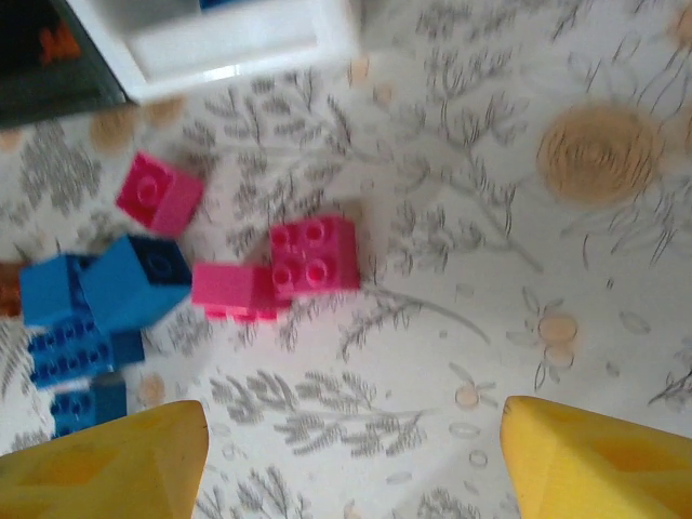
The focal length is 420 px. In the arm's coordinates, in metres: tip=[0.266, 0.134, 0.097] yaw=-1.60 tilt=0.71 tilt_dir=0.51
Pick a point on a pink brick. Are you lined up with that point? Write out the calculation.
Pink brick: pixel (159, 195)
Going straight down, the gripper lands at: (436, 376)
Error right in the picture ≈ -0.128 m
Error up in the picture ≈ 0.086 m
Picture right, in the arm's axes = (cos(yaw), sin(yaw)) = (cos(-1.60), sin(-1.60)) = (-0.029, -1.000)
Picture up, in the arm's axes = (-sin(yaw), cos(yaw)) = (1.000, -0.029)
Move = error right × picture right + error up × picture up = -0.128 × (-0.029, -1.000) + 0.086 × (1.000, -0.029) = (0.090, 0.126) m
New position = tip + move = (0.266, 0.134) + (0.090, 0.126) = (0.356, 0.260) m
Distance to move = √(0.090² + 0.126²) = 0.155 m
Lined up (within 0.02 m)? 0.155 ≥ 0.02, so no
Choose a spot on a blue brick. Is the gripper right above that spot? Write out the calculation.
Blue brick: pixel (135, 283)
Going straight down, the gripper lands at: (436, 376)
Error right in the picture ≈ -0.129 m
Error up in the picture ≈ 0.041 m
Picture right, in the arm's axes = (cos(yaw), sin(yaw)) = (cos(-1.60), sin(-1.60)) = (-0.029, -1.000)
Picture up, in the arm's axes = (-sin(yaw), cos(yaw)) = (1.000, -0.029)
Move = error right × picture right + error up × picture up = -0.129 × (-0.029, -1.000) + 0.041 × (1.000, -0.029) = (0.045, 0.128) m
New position = tip + move = (0.266, 0.134) + (0.045, 0.128) = (0.311, 0.262) m
Distance to move = √(0.045² + 0.128²) = 0.136 m
Lined up (within 0.02 m)? 0.136 ≥ 0.02, so no
